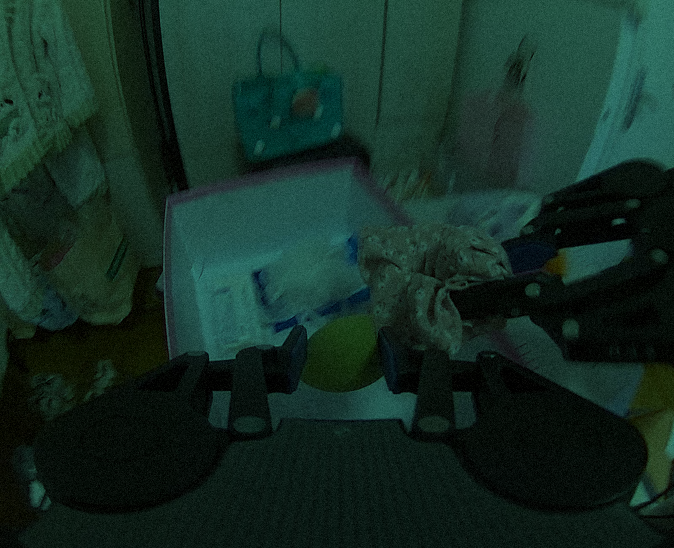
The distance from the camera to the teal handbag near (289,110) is 747 mm.
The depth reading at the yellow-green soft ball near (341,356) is 149 mm.
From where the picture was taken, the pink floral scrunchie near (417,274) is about 155 mm away.
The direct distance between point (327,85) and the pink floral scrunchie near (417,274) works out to 759 mm.
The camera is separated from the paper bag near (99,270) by 741 mm.
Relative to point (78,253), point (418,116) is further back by 479 mm.
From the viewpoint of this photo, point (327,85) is 745 mm away.
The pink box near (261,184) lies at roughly 307 mm from the camera.
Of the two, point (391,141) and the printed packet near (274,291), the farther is point (391,141).
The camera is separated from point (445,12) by 844 mm.
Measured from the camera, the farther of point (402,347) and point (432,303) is point (432,303).
